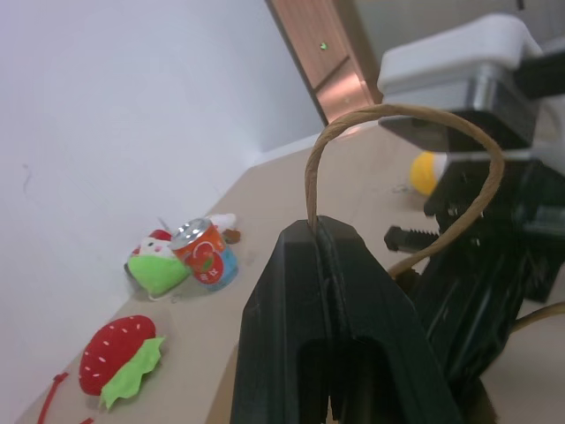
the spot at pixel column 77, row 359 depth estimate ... 514 millimetres
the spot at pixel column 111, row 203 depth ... 620 millimetres
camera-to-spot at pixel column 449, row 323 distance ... 104 millimetres
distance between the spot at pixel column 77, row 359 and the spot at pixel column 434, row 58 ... 600 millimetres
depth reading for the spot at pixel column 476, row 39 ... 99 millimetres
